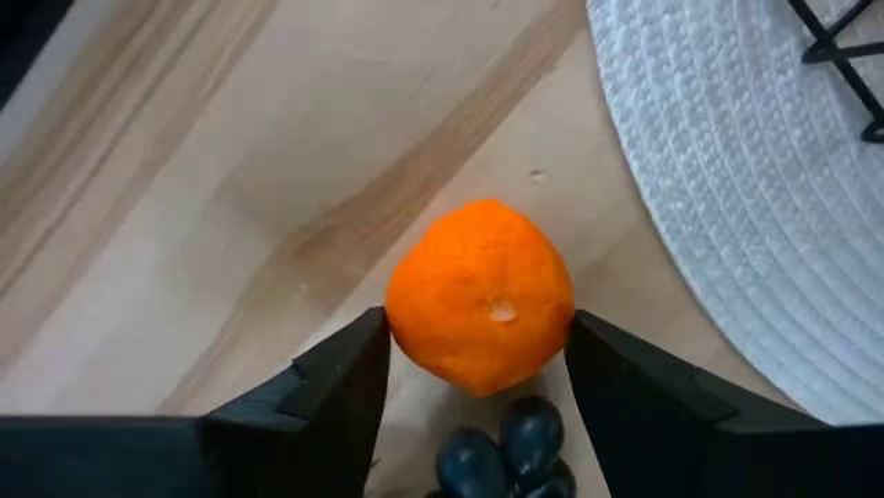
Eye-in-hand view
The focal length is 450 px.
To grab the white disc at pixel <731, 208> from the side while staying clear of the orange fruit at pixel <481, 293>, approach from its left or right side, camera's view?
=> right
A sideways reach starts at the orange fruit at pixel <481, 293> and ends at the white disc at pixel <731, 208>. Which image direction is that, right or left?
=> right
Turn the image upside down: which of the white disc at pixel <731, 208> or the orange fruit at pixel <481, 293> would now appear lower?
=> the white disc
